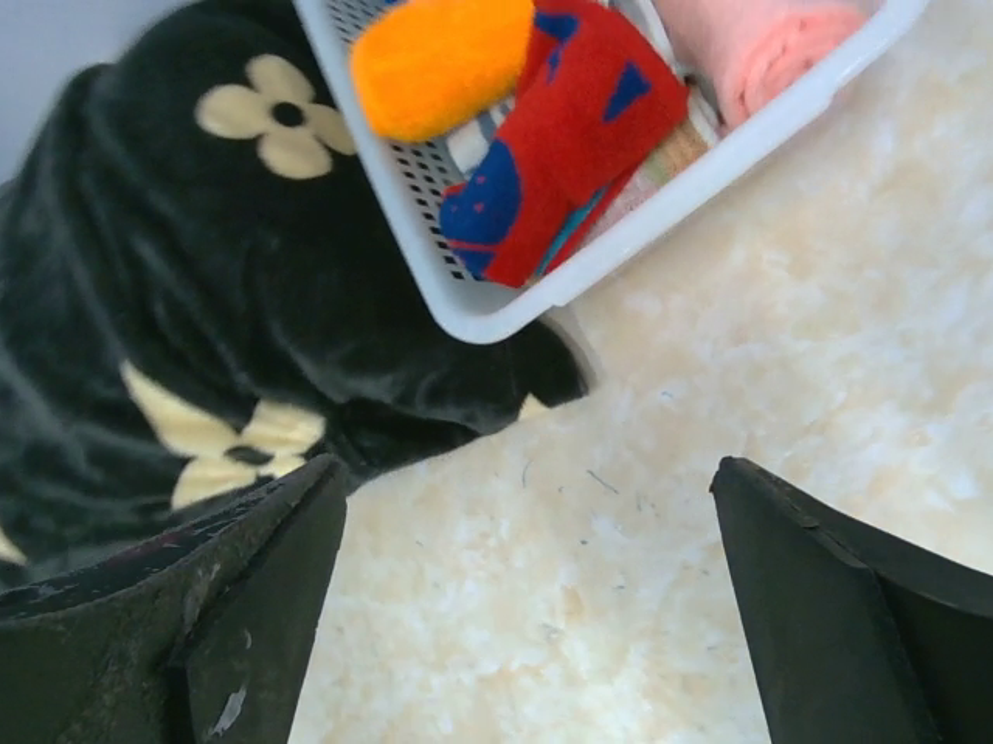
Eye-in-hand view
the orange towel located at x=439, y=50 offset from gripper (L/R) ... Left: 5.3 centimeters.
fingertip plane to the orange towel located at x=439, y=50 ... 26.8 centimeters.
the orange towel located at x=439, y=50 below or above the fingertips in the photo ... Above.
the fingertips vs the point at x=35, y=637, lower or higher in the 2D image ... Higher.
